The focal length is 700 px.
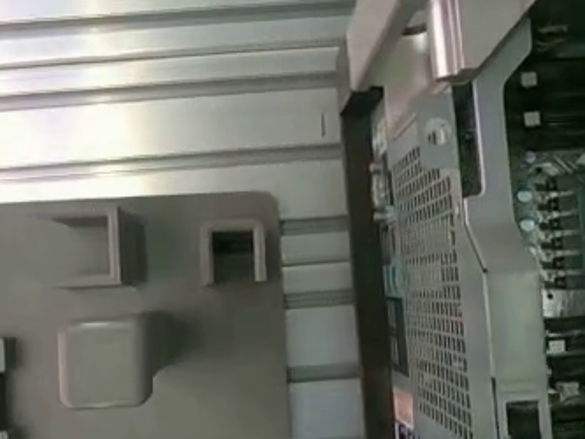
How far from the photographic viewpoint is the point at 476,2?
0.729 ft

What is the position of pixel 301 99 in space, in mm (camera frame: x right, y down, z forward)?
(4, -65, 387)

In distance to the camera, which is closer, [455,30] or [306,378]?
[455,30]

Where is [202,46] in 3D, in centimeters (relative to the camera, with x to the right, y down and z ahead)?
(-4.9, -9.5, 38.7)

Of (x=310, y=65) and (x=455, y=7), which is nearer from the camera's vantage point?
(x=455, y=7)

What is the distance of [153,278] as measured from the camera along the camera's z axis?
366mm

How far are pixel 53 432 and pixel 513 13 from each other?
293mm

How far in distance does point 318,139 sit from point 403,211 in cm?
8.9

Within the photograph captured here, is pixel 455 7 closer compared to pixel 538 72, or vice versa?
pixel 455 7

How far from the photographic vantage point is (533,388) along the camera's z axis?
8.20 inches

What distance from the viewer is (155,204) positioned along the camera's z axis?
1.215 feet

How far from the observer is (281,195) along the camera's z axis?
381 mm

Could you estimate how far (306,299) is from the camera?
0.38m

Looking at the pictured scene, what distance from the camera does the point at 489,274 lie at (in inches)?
8.27

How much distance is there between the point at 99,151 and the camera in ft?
1.24

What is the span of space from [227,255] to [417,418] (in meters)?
0.12

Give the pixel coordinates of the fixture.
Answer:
[195,360]
